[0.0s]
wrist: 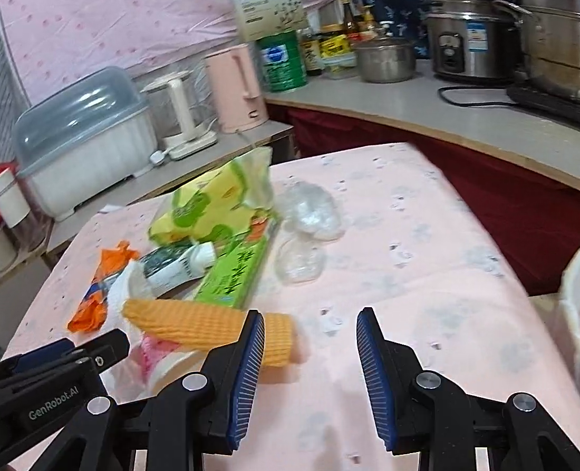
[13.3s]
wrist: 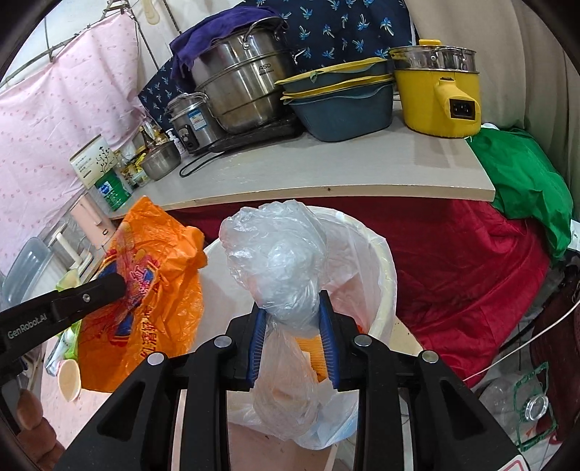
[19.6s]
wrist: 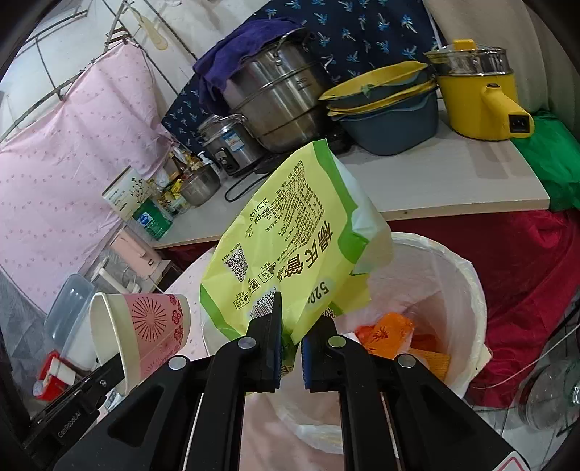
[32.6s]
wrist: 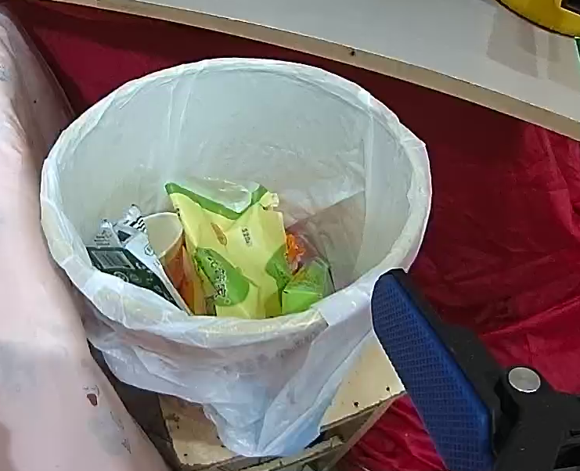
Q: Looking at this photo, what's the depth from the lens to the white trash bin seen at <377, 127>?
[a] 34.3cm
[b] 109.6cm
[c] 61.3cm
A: a
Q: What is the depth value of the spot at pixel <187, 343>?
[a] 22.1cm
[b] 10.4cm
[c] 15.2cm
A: a
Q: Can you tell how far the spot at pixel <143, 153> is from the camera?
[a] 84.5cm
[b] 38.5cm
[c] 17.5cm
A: b
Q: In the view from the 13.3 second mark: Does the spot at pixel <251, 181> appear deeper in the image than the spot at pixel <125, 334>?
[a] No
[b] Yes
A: b
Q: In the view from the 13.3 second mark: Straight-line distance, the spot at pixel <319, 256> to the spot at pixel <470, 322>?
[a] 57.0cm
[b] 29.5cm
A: a
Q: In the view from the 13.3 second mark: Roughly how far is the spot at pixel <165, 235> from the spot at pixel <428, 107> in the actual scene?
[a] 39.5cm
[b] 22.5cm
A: a
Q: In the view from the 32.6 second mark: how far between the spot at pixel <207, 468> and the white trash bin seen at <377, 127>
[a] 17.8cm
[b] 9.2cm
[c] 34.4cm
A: c
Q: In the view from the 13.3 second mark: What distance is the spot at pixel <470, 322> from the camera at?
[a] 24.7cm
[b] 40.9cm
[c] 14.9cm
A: b
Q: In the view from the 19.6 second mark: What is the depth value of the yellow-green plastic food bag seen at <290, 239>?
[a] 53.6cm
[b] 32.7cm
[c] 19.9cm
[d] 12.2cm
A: d
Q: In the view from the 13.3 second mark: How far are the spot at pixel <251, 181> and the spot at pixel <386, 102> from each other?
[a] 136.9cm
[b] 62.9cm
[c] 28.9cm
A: c
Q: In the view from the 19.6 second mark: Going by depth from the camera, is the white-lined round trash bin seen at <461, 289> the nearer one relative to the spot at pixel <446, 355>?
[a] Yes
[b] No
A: a
